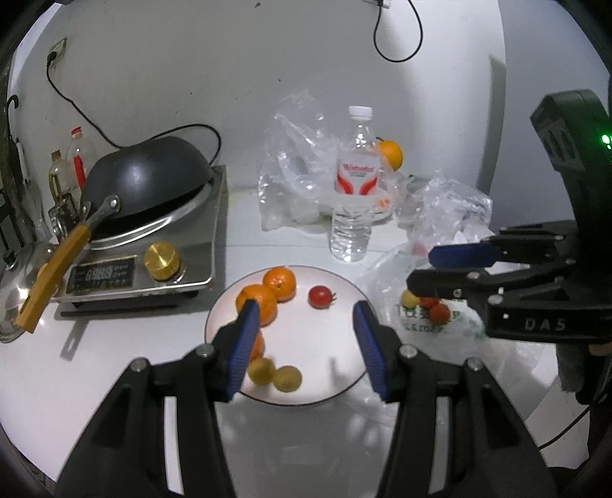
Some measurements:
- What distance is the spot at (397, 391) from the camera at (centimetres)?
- Around 6.2 centimetres
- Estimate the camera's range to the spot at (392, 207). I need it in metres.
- Around 0.438 metres
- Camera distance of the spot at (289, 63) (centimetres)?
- Around 45.8 centimetres
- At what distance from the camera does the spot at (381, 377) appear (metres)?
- Around 0.070 metres
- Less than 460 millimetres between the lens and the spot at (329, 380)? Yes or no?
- Yes
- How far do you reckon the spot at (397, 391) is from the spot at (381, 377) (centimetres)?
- Around 0.9 centimetres
